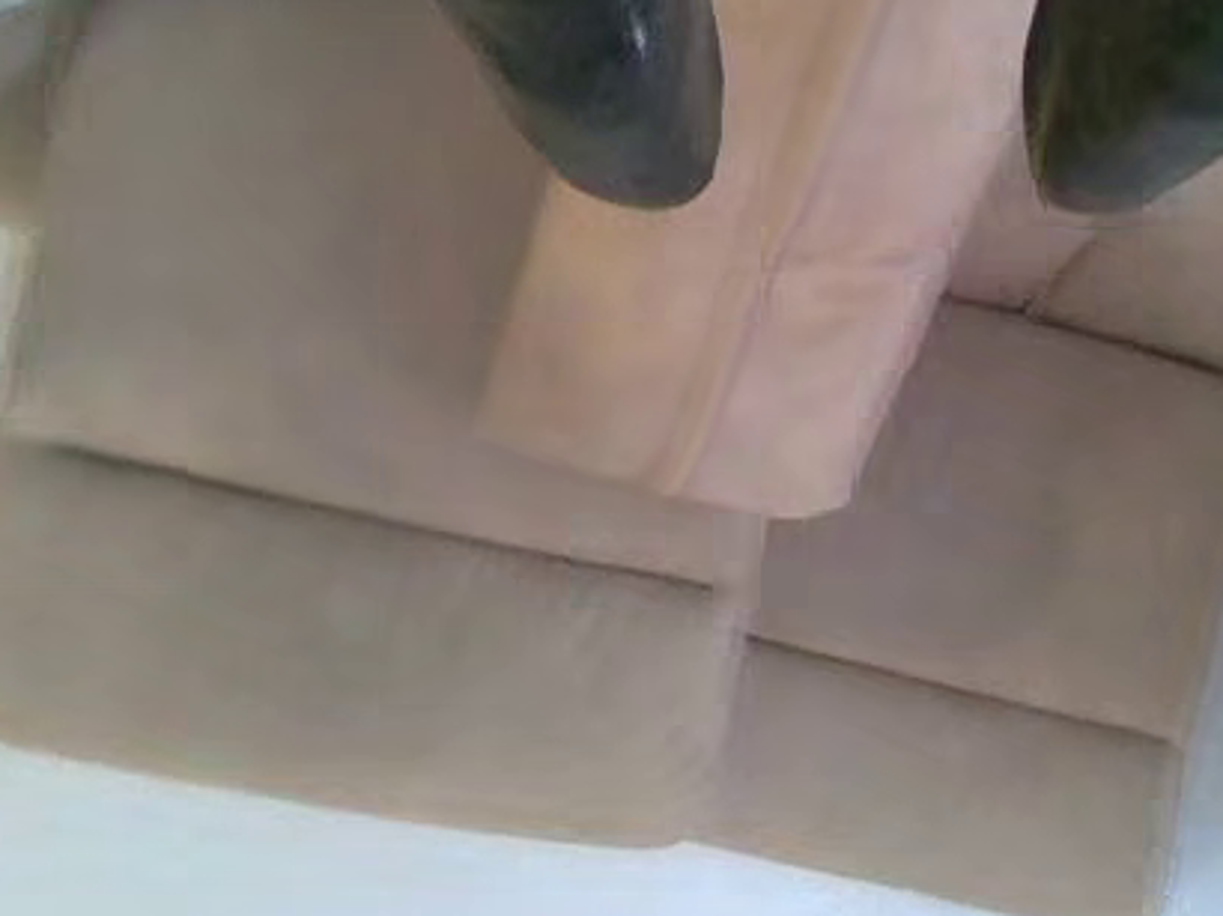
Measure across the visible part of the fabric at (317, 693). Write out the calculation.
Physical size ≈ 19.8 cm
Opposite edges: (295, 798), (354, 521)
Size in the image = √((354 - 295)² + (798 - 521)²) = 283 px
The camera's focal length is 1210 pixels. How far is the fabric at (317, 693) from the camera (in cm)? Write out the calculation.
Depth = focal length · physical size / size in the image = 1210 · 19.8 / 283 = 84.7 cm
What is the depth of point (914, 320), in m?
0.777
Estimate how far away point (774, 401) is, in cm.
76.8
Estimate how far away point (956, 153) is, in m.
0.685
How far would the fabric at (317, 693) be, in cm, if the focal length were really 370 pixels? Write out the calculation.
Depth = focal length · physical size / size in the image = 370 · 19.8 / 283 = 25.9 cm
